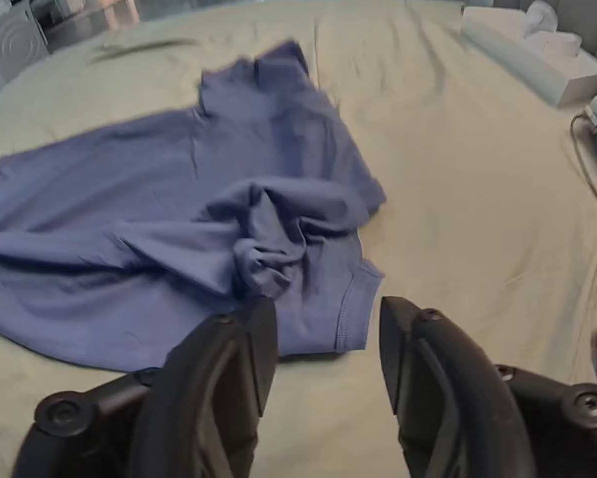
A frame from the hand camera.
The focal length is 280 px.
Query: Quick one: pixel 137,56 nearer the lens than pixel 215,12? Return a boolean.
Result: true
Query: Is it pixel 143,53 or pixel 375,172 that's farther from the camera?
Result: pixel 143,53
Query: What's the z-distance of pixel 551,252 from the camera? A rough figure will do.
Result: 20 cm
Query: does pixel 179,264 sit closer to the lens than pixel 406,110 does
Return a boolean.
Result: true
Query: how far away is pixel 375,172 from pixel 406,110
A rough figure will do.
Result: 12 cm
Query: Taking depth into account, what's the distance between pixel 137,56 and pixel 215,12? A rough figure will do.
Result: 28 cm
